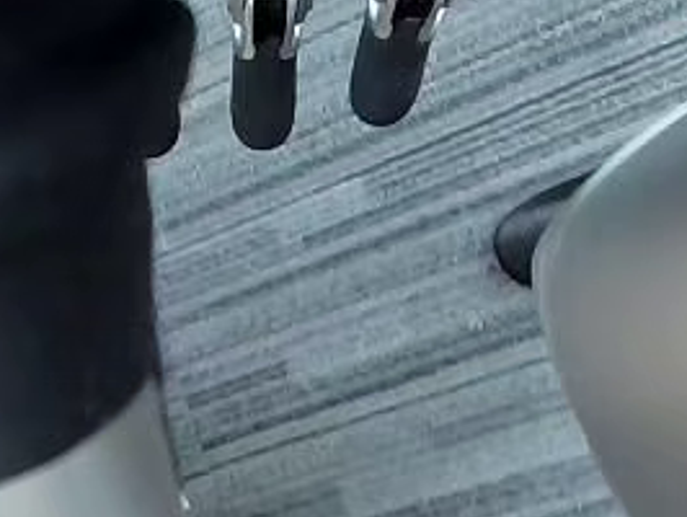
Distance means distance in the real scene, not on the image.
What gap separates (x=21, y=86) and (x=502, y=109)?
1.940 ft

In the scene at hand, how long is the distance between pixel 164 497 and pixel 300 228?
1.739ft

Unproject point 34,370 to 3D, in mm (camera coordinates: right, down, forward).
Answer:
(-23, 9, 56)

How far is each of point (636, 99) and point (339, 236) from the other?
0.224 m

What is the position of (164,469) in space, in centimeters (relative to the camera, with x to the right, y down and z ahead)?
(-2.1, 2.5, 9.1)

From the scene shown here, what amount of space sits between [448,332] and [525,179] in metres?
0.123

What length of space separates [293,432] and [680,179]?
0.469 meters

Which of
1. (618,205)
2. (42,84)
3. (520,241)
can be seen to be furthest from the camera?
(520,241)

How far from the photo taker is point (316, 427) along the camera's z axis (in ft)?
1.971

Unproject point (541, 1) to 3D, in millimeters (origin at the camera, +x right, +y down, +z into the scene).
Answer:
(138, -186, 620)

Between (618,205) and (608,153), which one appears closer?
(618,205)

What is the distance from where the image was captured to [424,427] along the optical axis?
23.34 inches

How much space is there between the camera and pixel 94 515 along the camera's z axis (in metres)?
0.080

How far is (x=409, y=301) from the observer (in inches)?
23.79

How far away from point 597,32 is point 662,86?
0.058 metres

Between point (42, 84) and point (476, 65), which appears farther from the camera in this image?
point (476, 65)

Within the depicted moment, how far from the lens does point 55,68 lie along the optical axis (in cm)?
4.6

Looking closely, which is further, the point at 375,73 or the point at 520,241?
the point at 520,241

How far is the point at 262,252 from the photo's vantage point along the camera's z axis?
0.620 m

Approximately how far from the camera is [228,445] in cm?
60.6

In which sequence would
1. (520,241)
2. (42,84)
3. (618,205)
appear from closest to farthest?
(42,84) → (618,205) → (520,241)

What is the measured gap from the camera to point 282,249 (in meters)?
0.618

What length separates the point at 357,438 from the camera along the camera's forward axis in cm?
59.7
